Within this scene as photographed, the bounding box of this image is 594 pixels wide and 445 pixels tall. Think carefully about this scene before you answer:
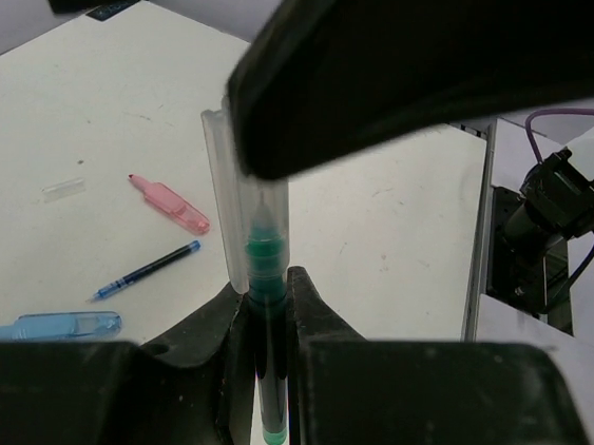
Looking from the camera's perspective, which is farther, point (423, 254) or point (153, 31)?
point (153, 31)

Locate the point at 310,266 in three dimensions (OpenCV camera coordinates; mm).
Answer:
(15, 49, 466)

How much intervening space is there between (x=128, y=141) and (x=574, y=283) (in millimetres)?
608

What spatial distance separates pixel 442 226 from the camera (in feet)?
1.806

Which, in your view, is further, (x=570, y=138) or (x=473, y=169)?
(x=570, y=138)

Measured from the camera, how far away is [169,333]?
0.283ft

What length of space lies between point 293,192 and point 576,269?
14.57 inches

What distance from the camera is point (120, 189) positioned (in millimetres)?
474

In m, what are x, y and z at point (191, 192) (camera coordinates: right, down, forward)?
(-0.126, -0.036, 0.494)

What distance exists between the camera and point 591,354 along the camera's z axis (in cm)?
47.8

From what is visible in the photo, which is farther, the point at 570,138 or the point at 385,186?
the point at 570,138

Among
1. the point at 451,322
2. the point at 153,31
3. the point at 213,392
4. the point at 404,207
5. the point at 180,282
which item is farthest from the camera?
the point at 153,31

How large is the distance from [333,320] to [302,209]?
42.5 centimetres

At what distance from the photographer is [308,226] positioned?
0.501 m

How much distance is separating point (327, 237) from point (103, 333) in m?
0.261

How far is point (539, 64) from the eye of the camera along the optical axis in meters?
0.062

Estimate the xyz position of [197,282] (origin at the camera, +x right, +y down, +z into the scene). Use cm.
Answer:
(-10.2, 6.1, 42.3)

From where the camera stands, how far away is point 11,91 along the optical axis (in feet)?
1.748

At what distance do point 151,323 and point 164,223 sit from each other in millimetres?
120

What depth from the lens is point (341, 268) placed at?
1.556 ft

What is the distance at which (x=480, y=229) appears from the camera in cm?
56.4

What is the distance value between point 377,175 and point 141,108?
0.339 metres

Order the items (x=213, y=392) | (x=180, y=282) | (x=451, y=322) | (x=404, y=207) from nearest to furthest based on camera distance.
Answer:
(x=213, y=392) → (x=180, y=282) → (x=451, y=322) → (x=404, y=207)
